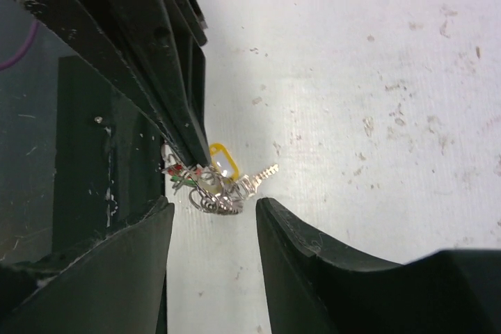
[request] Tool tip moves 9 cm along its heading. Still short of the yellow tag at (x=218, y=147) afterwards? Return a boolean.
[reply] True
